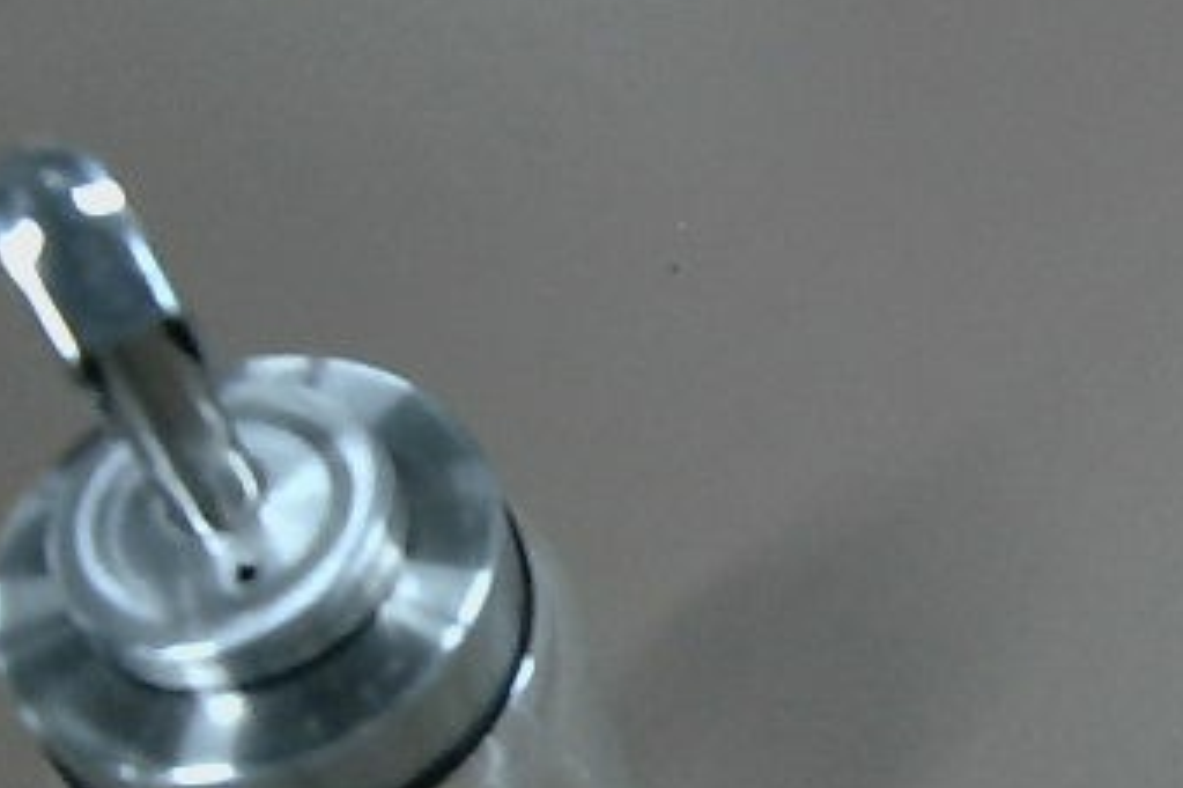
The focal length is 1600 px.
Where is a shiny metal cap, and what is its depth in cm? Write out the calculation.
Location: (261, 598)
Endpoints: (18, 504), (500, 500)
Size in the image = sqrt((500 - 18)**2 + (504 - 500)**2) = 482 px
Physical size ~ 4.8 cm
Depth = focal length * physical size / size in the image = 1600 * 4.8 / 482 = 15.9 cm
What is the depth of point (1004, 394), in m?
0.369
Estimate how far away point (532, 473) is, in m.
0.364
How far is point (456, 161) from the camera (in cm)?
41.5
